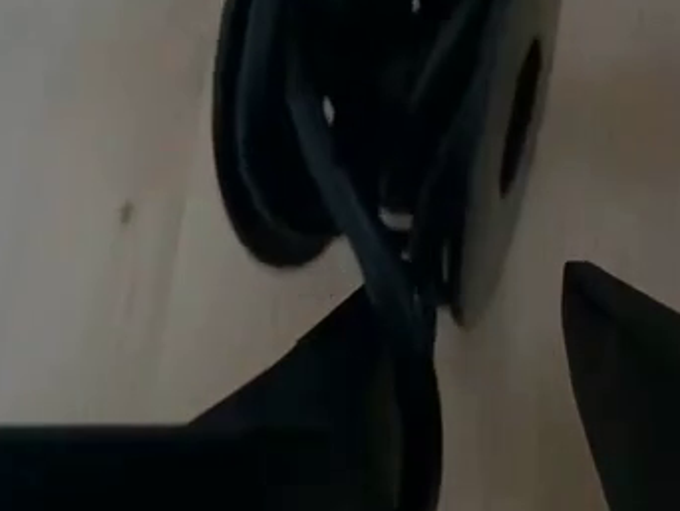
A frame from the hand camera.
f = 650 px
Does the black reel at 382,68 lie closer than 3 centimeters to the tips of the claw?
no
